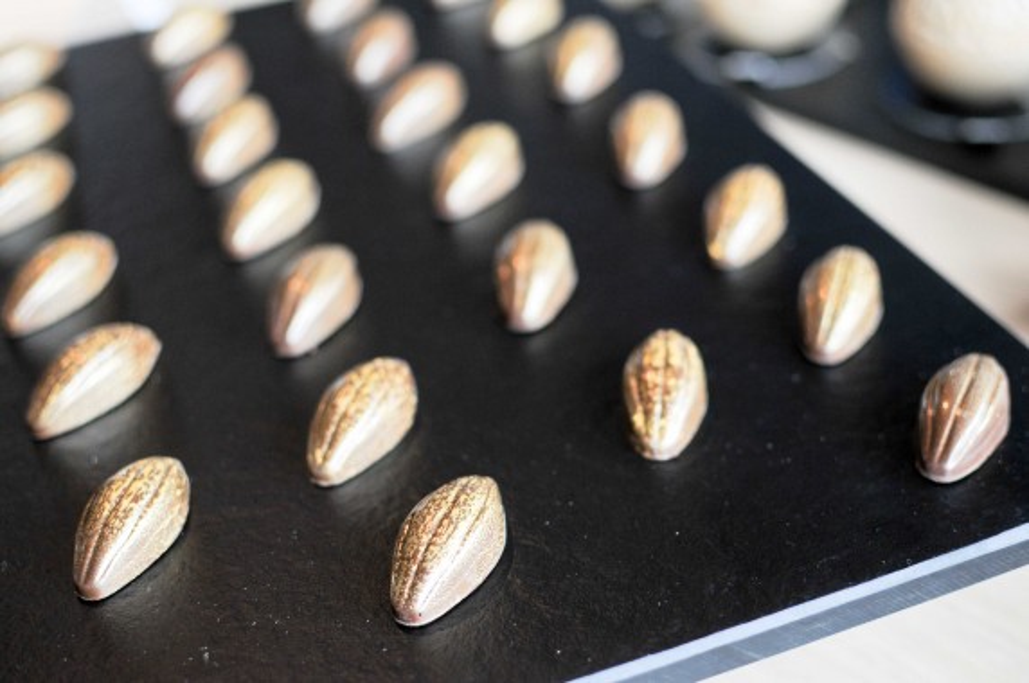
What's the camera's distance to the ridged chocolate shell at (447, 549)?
About 0.382 metres.

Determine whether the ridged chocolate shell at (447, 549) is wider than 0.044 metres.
No.

